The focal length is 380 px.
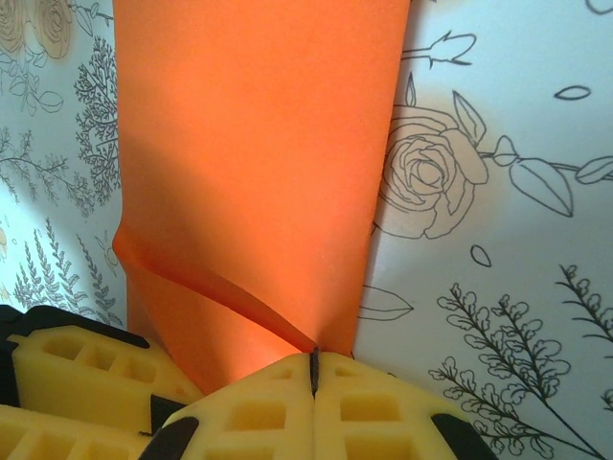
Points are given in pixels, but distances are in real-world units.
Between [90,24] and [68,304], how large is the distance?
0.129m

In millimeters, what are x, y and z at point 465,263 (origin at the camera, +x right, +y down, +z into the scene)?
(30, 6, 71)

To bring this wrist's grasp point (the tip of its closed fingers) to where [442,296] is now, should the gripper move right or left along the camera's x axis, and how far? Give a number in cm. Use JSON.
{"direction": "right", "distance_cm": 2.6}

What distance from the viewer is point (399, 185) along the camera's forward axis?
2.96 inches

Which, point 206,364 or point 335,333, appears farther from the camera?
point 206,364

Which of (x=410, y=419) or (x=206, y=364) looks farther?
(x=206, y=364)

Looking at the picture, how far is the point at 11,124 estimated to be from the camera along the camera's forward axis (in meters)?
0.177

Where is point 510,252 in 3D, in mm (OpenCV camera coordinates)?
(36, 4, 66)

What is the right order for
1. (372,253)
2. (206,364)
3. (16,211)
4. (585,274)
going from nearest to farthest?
(585,274), (372,253), (206,364), (16,211)

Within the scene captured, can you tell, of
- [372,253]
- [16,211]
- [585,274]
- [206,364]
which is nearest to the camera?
[585,274]

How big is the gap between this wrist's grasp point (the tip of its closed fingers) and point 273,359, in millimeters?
16

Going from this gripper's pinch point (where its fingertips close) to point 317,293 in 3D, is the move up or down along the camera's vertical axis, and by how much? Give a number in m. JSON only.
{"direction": "up", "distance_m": 0.020}

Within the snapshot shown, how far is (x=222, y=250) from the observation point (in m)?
0.107

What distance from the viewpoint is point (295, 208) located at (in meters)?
0.090

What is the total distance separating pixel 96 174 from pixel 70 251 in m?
0.050

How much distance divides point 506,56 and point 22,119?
19.7cm

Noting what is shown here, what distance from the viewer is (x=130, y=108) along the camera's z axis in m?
0.117

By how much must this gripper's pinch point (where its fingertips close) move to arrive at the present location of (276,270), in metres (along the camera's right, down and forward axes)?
(-0.010, -0.025, 0.004)

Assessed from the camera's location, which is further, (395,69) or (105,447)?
(105,447)

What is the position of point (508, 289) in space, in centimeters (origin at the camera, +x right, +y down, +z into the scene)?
(3.6, 1.1, 6.8)

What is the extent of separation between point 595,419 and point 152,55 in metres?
0.131

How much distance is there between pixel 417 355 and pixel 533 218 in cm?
3.7

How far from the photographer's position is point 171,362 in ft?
0.424

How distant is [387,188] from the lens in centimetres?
7.7

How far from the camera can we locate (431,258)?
0.245ft

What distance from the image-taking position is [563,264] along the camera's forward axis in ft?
0.203

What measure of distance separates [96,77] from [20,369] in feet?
0.314
